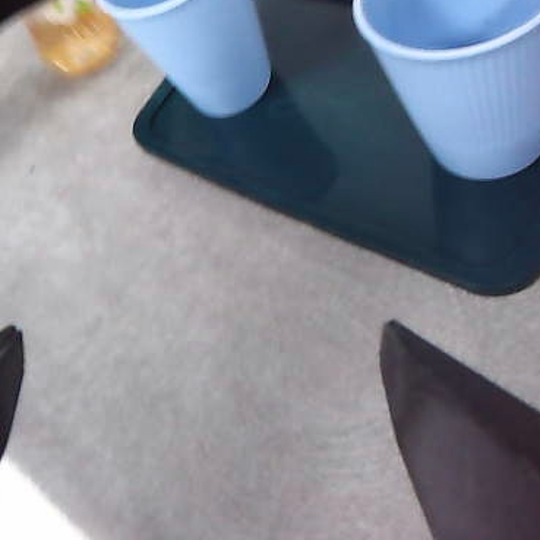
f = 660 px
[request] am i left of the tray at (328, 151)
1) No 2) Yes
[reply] 2) Yes
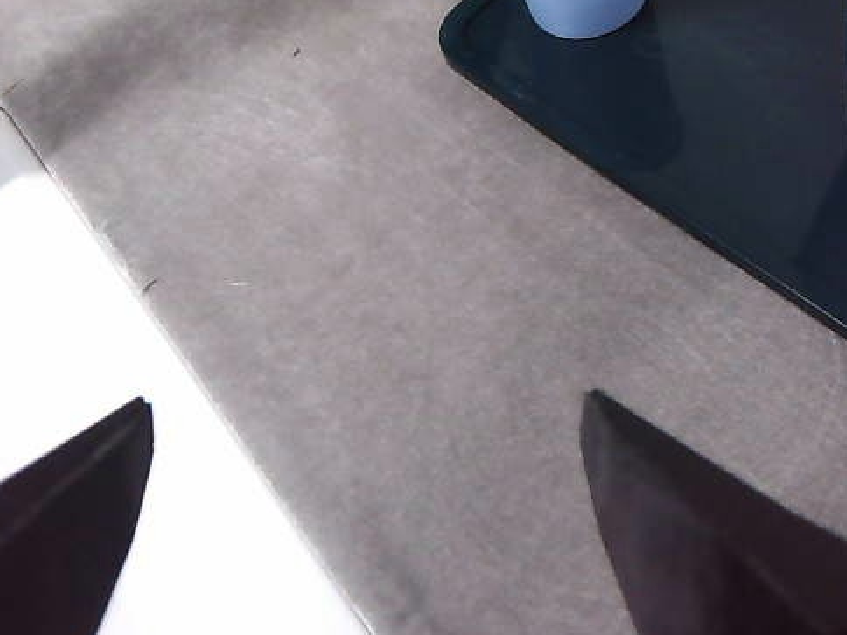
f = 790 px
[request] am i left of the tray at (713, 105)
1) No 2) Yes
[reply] 2) Yes
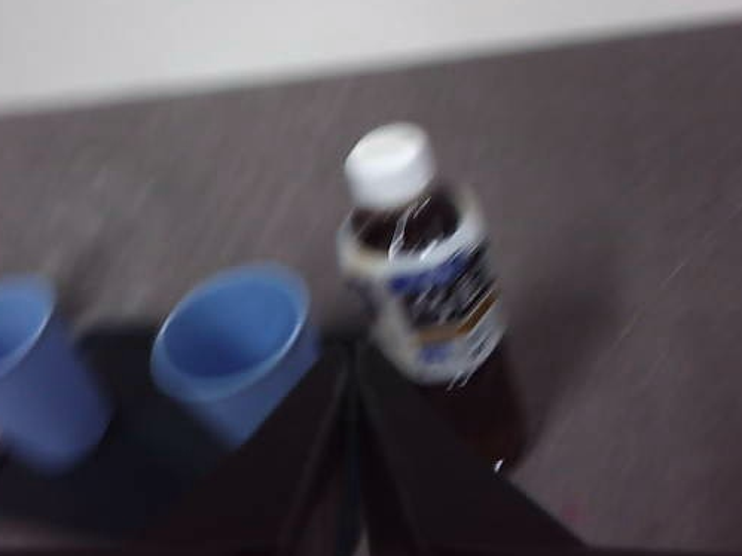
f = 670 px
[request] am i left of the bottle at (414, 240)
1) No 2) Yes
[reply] 2) Yes
